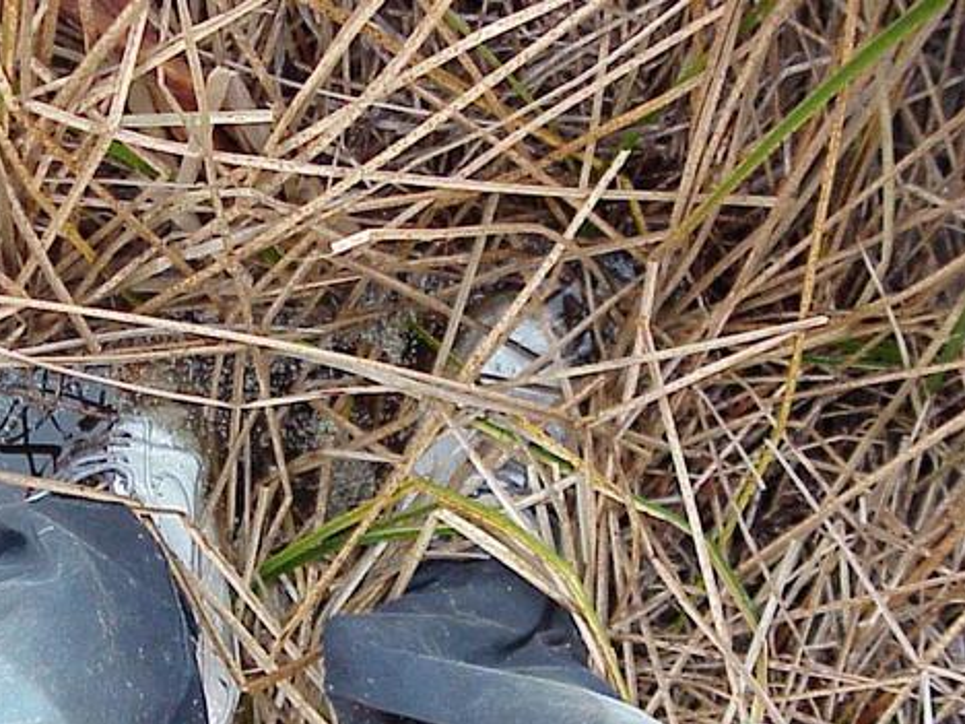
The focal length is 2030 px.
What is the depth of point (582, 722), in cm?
113.0
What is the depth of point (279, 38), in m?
1.287
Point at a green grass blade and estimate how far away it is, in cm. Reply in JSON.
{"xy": [638, 502], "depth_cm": 128.3}
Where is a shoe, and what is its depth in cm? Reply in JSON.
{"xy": [112, 461], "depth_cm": 135.7}
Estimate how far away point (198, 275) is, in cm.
126.6
